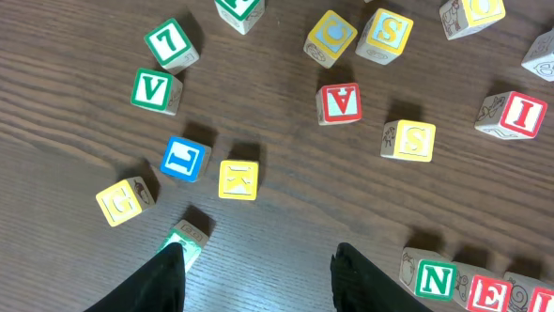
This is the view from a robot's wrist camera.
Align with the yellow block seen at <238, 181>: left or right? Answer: Left.
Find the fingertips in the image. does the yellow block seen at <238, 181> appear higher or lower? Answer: Higher.
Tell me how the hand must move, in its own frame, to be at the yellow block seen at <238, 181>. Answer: Left by 0.5 in; down by 2.2 in; forward by 5.4 in.
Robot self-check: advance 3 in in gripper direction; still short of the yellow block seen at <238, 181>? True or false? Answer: True.
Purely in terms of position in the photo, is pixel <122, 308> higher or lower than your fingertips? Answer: Lower.
